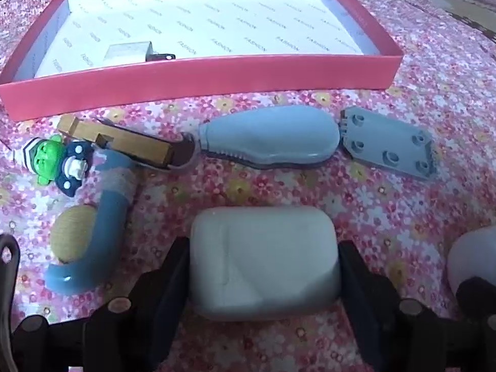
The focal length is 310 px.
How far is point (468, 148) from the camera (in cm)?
20.1
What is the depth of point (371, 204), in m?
0.160
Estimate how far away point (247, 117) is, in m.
0.168
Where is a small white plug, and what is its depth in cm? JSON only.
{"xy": [132, 53], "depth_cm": 17.1}
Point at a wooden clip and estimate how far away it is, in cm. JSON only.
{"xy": [117, 141], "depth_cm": 15.3}
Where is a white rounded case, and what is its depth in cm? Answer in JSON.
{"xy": [265, 260], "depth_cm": 10.1}
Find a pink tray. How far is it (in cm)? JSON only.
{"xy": [198, 77], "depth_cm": 17.7}
